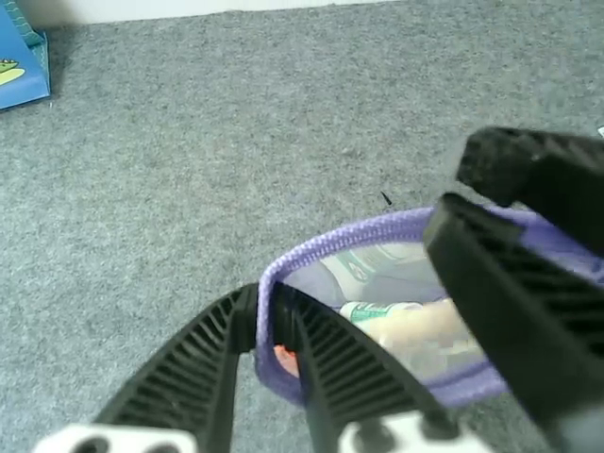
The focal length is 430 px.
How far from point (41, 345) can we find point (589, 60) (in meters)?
0.456

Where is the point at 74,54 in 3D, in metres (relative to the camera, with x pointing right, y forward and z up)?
(-0.198, 0.366, 0.147)

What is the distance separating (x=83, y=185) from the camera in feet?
1.064

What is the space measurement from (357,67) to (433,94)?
0.064 m

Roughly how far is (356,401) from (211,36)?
35.1cm

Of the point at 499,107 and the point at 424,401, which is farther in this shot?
the point at 499,107

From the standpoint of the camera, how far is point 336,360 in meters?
0.096

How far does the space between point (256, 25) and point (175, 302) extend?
23.7 cm

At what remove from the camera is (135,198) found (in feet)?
1.046

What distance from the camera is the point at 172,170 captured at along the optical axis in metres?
0.324

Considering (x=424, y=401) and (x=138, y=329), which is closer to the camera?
(x=424, y=401)

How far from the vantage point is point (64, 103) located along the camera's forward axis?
0.349 m

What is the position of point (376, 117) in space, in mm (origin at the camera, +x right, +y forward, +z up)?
(54, 328, 83)

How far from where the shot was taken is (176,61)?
0.356 meters

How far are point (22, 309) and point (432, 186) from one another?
0.992 feet

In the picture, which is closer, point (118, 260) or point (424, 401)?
point (424, 401)

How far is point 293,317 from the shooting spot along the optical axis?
0.383ft

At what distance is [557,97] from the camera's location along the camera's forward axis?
326 mm

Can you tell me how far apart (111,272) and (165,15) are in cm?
23.0

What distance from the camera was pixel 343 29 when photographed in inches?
13.98

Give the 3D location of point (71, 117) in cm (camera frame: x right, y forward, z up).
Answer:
(-18.9, 34.5, 8.7)
